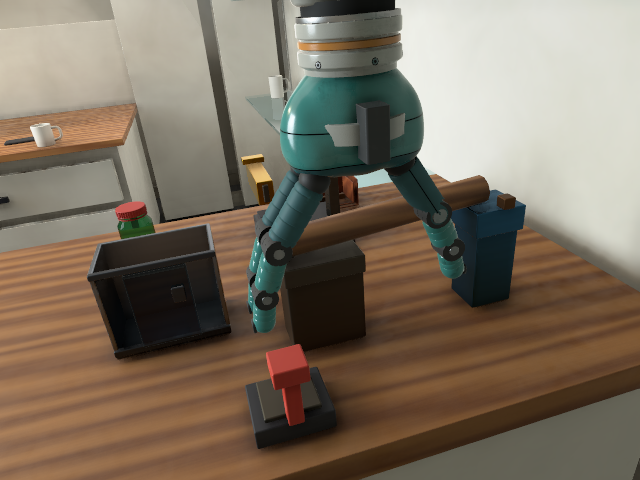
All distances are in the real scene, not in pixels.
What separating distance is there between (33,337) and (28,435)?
200mm

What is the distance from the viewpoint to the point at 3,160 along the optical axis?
187.3cm

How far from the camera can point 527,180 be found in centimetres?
96.3

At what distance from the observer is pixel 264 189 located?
0.811 m

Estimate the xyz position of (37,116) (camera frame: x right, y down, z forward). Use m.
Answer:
(-1.623, -0.710, 2.652)

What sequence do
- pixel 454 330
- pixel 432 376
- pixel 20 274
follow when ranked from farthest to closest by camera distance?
pixel 20 274 > pixel 454 330 > pixel 432 376

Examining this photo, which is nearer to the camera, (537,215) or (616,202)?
(616,202)

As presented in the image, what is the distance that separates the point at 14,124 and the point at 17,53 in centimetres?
41.0

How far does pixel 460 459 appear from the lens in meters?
0.546

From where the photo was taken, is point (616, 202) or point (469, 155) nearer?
point (616, 202)

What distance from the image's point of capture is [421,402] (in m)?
0.499

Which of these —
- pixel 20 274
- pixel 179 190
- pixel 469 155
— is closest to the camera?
pixel 20 274

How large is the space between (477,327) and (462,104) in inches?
28.07

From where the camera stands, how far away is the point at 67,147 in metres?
1.919

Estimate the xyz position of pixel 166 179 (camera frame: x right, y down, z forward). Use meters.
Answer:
(-0.976, -0.385, 2.934)

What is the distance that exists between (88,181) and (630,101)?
78.20 inches

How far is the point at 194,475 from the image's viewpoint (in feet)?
1.447

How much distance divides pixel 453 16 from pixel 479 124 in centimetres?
26.8

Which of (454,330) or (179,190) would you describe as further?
(179,190)

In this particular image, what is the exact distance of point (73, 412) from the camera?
526 millimetres

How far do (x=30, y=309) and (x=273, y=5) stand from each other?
9.913ft

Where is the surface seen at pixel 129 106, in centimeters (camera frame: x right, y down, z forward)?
(-111.8, -78.4, 271.0)

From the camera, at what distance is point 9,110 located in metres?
2.636
